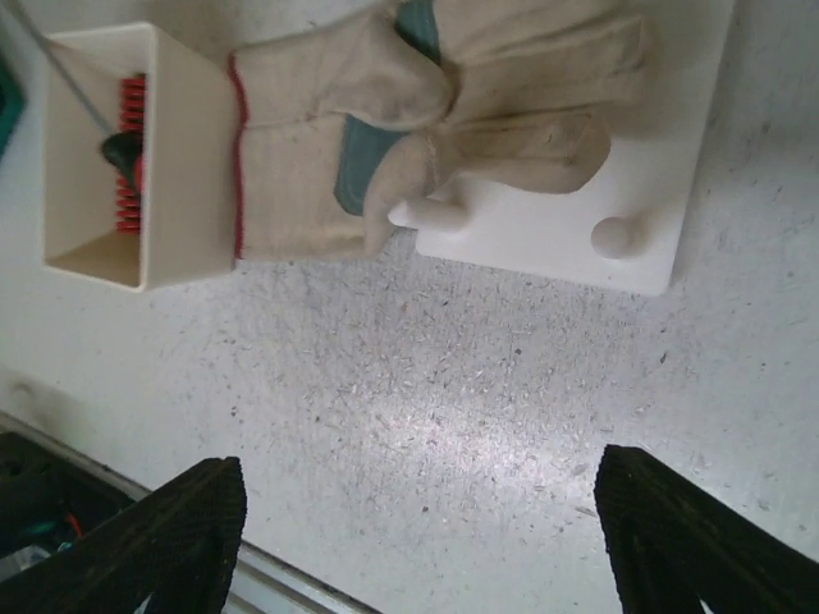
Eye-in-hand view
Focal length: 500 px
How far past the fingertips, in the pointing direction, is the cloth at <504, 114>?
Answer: 14.8 centimetres
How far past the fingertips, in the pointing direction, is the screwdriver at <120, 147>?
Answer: 24.5 centimetres
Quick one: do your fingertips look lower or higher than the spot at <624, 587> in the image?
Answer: Higher
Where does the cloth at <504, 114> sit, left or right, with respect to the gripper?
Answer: Right
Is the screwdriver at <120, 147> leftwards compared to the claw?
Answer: Yes
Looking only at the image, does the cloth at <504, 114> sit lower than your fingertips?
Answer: No
